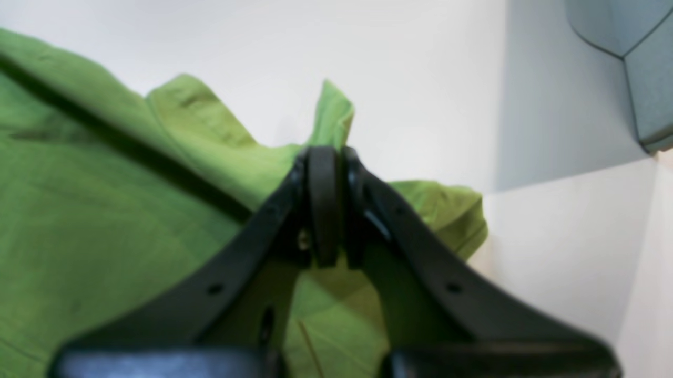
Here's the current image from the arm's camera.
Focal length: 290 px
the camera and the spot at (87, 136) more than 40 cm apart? No
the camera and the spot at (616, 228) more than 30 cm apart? No
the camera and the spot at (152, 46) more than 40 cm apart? No
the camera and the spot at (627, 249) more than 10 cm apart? Yes
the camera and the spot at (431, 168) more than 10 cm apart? Yes
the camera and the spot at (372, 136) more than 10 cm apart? Yes
